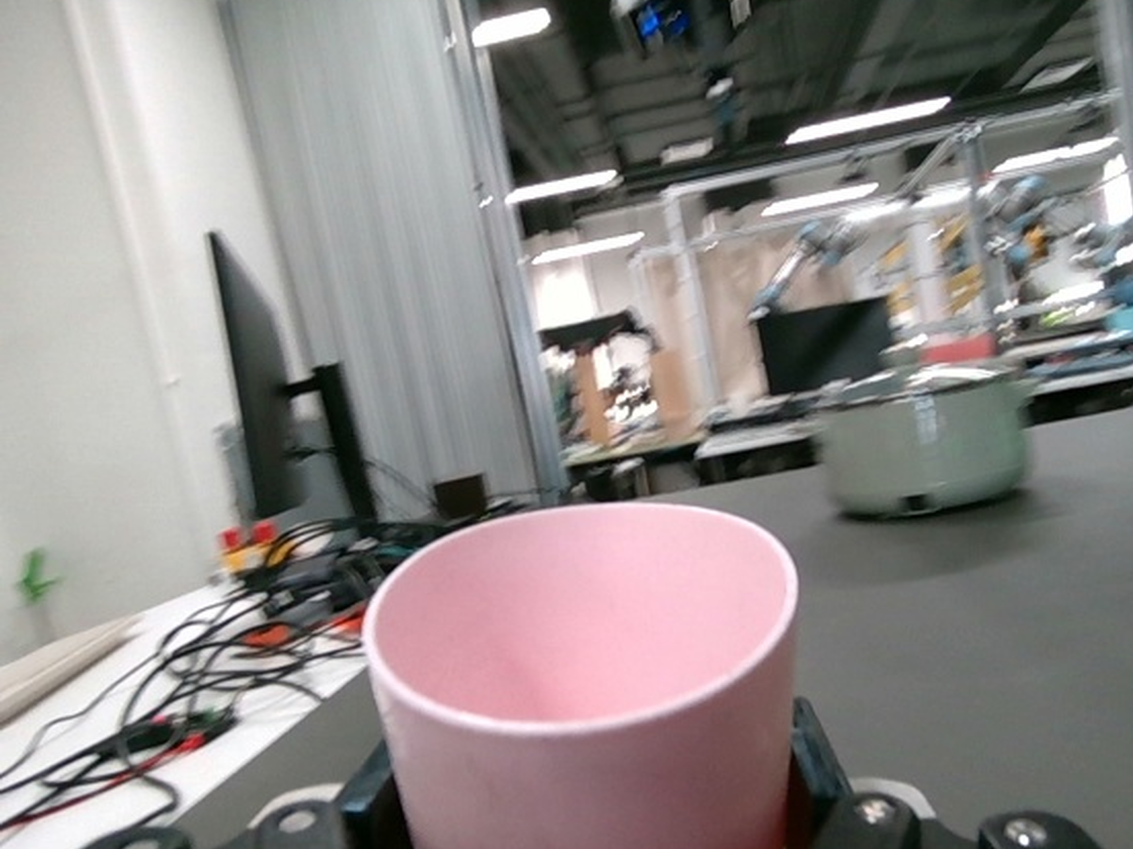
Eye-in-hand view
<question>need width of the grey pot seen at (924, 437)
A rough figure will do.</question>
<answer>roughly 238 mm</answer>
<question>Please report the distance between the lens and the pink cup seen at (585, 731). A rough figure will do.</question>
<answer>roughly 92 mm</answer>
